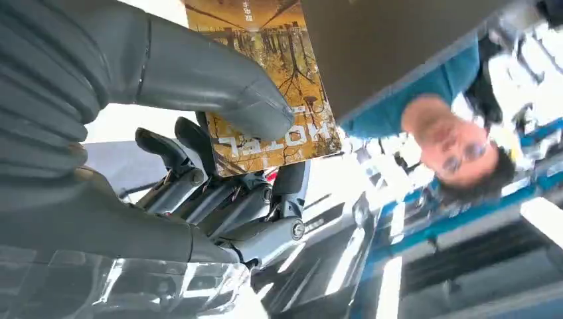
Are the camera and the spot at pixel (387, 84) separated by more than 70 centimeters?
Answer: no
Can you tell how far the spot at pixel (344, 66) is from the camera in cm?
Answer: 32.7
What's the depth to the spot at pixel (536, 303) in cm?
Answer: 198.1
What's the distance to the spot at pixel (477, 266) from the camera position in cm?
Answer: 300.3
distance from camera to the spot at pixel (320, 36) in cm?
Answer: 34.3
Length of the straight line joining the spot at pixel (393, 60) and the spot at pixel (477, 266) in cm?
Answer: 354.7
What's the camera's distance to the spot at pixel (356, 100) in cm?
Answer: 31.7
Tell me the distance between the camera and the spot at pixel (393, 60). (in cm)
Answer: 30.0
